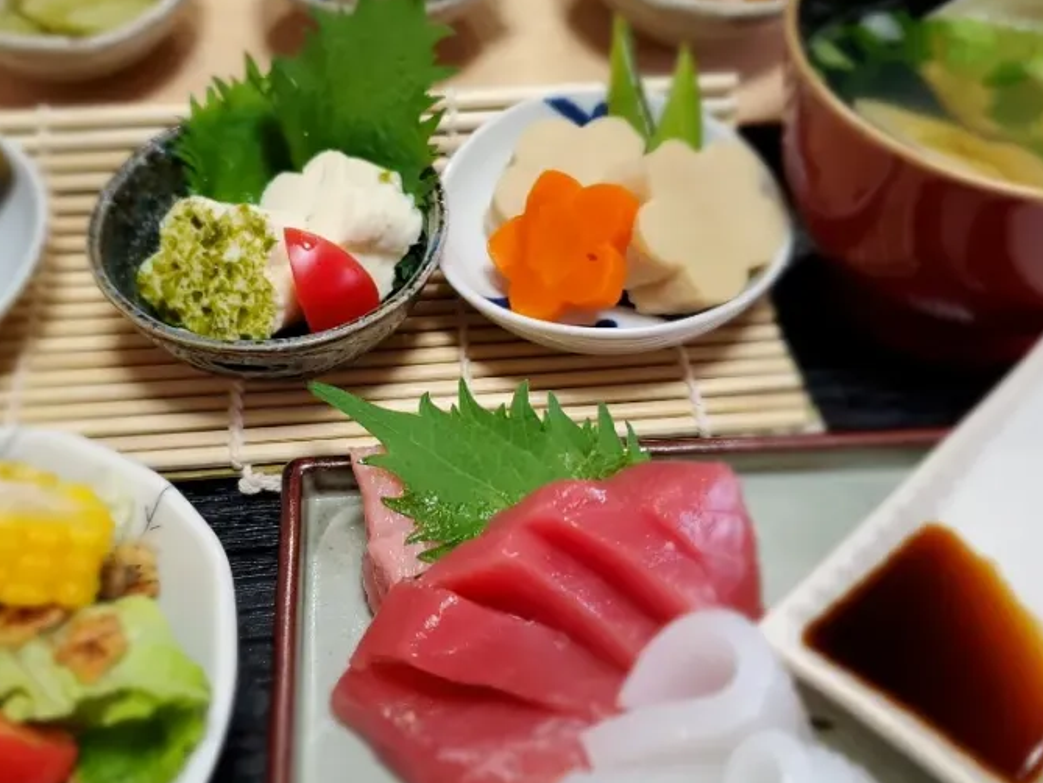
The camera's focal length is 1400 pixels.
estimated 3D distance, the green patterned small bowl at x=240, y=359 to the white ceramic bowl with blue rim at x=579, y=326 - 3 in
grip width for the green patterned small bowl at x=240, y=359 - 3 in
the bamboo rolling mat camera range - 14 in
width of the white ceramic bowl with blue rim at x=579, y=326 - 3 in
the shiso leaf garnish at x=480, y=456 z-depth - 13 in
